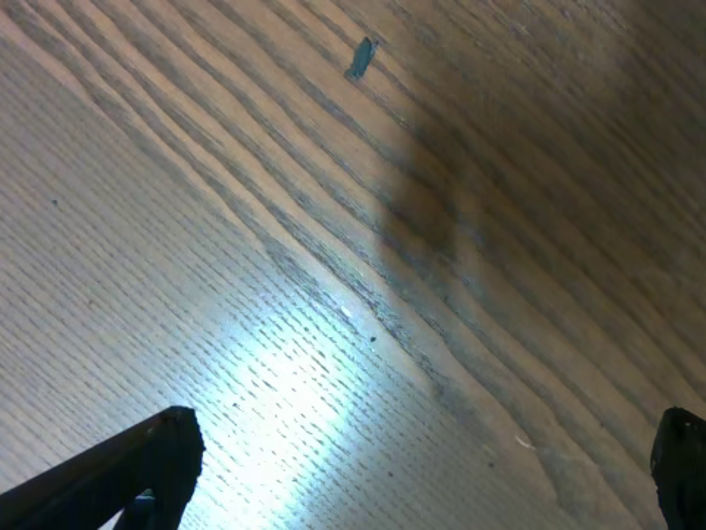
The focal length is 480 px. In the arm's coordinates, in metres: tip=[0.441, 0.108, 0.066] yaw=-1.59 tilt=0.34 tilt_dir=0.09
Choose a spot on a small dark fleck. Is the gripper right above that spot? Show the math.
Small dark fleck: at (366, 46)
Where the gripper would land: (423, 331)
Gap right in the image: about -0.021 m
Gap up in the image: about 0.101 m
Image right, in the arm's axes = (cos(yaw), sin(yaw)) = (cos(-1.59), sin(-1.59)) = (-0.019, -1.000)
Image up, in the arm's axes = (-sin(yaw), cos(yaw)) = (1.000, -0.019)
Move = gap right * image right + gap up * image up = -0.021 * (-0.019, -1.000) + 0.101 * (1.000, -0.019) = (0.101, 0.019) m
Target = tip + move = (0.441, 0.108) + (0.101, 0.019) = (0.542, 0.127) m
Length of the move = sqrt(0.101^2 + 0.019^2) = 0.103 m
Lined up (within 0.02 m)? 0.103 >= 0.02, so no
